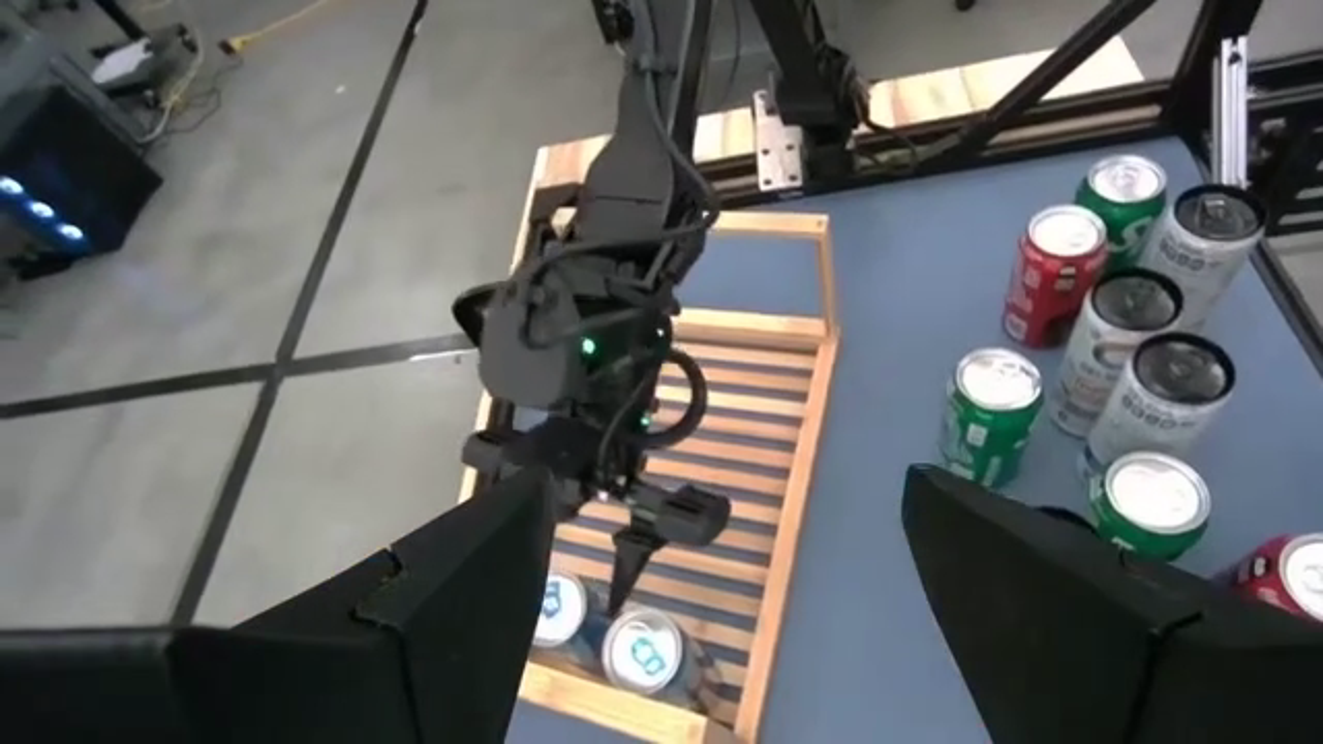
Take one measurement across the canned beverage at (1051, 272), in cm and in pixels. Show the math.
Actual size ~ 12.4 cm
Opposite edges: (1019, 339), (1083, 209)
Size in the image = sqrt((1083 - 1019)**2 + (339 - 209)**2) = 145 px
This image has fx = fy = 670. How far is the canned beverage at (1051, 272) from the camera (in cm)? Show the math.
Distance from the camera = focal length * actual size / size in the image = 670 * 12.4 / 145 = 57.3 cm
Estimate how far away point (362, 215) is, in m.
2.45
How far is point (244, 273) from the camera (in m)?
2.44
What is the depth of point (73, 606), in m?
1.75
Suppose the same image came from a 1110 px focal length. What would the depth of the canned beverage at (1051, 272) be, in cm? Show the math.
Distance from the camera = focal length * actual size / size in the image = 1110 * 12.4 / 145 = 94.9 cm
